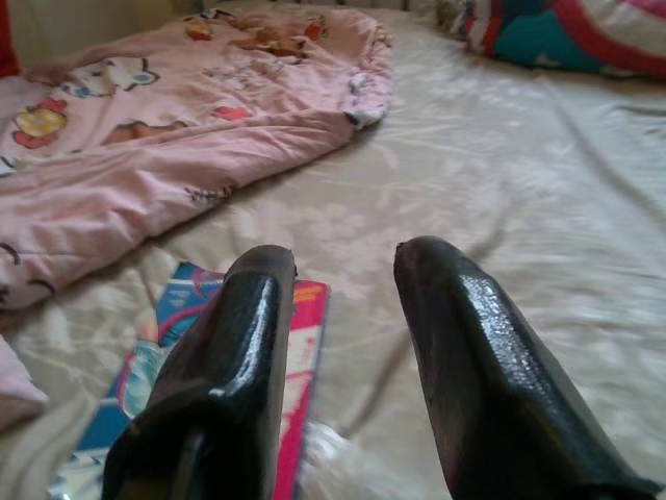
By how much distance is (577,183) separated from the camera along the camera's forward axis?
569 millimetres

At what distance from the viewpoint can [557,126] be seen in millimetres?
706

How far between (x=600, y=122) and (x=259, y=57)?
0.664 meters

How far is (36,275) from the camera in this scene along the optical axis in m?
0.367

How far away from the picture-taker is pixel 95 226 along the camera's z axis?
1.316 feet

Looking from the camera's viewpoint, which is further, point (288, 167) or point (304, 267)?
point (288, 167)

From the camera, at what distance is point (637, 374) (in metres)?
0.345

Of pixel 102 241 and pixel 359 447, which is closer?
pixel 359 447

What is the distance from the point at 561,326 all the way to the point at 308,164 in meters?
0.373

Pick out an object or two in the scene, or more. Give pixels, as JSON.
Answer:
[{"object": "book", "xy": [157, 366]}]

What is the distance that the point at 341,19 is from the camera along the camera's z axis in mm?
955

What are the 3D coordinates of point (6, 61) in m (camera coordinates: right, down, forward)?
(-0.620, -0.356, 0.797)

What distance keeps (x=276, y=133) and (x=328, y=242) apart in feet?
0.640

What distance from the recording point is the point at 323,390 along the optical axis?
1.061 feet

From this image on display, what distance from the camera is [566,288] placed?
16.52 inches

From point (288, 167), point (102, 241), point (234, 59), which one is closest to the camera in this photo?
point (102, 241)

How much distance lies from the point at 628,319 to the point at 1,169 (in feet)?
2.306

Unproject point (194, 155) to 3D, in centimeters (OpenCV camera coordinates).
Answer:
(-16.2, -10.9, 49.2)
